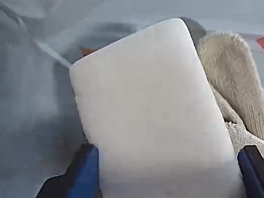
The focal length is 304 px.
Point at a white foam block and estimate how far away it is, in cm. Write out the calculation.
Position in the image: (157, 145)
Opposite edges: (100, 165), (224, 127)
Span in pixels = sqrt((224 - 100)^2 + (165 - 127)^2) = 130 px
True span: about 5.5 cm
Depth = focal length * true span / span in pixels = 304 * 5.5 / 130 = 12.9 cm
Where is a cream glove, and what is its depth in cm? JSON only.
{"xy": [239, 89], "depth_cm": 15.1}
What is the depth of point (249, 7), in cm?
21.3
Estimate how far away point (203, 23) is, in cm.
19.6
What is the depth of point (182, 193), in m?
0.12
